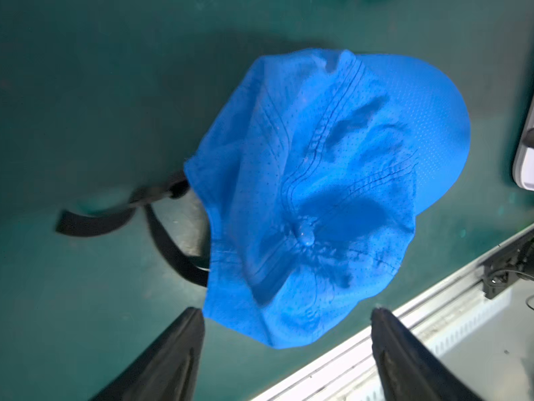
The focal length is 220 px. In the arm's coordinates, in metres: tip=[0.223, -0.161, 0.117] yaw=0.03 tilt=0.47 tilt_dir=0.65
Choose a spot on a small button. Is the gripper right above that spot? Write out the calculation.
Small button: at (305, 236)
Where the gripper would land: (267, 283)
Error right in the picture ≈ 0.028 m
Error up in the picture ≈ 0.017 m
Picture right, in the arm's axes = (cos(yaw), sin(yaw)) = (cos(0.03), sin(0.03)) = (1.000, 0.030)
Picture up, in the arm's axes = (-sin(yaw), cos(yaw)) = (-0.030, 1.000)
Move = error right * picture right + error up * picture up = 0.028 * (1.000, 0.030) + 0.017 * (-0.030, 1.000) = (0.027, 0.018) m
Target = tip + move = (0.223, -0.161) + (0.027, 0.018) = (0.250, -0.143) m
Distance to move = sqrt(0.027^2 + 0.018^2) = 0.032 m
Lined up (within 0.02 m)? 0.032 >= 0.02, so no
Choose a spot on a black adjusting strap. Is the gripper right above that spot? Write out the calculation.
Black adjusting strap: at (91, 224)
Where the gripper would land: (267, 283)
Error right in the picture ≈ -0.099 m
Error up in the picture ≈ 0.019 m
Picture right, in the arm's axes = (cos(yaw), sin(yaw)) = (cos(0.03), sin(0.03)) = (1.000, 0.030)
Picture up, in the arm's axes = (-sin(yaw), cos(yaw)) = (-0.030, 1.000)
Move = error right * picture right + error up * picture up = -0.099 * (1.000, 0.030) + 0.019 * (-0.030, 1.000) = (-0.100, 0.016) m
Target = tip + move = (0.223, -0.161) + (-0.100, 0.016) = (0.123, -0.145) m
Distance to move = sqrt((-0.100)^2 + 0.016^2) = 0.101 m
Lined up (within 0.02 m)? 0.101 >= 0.02, so no
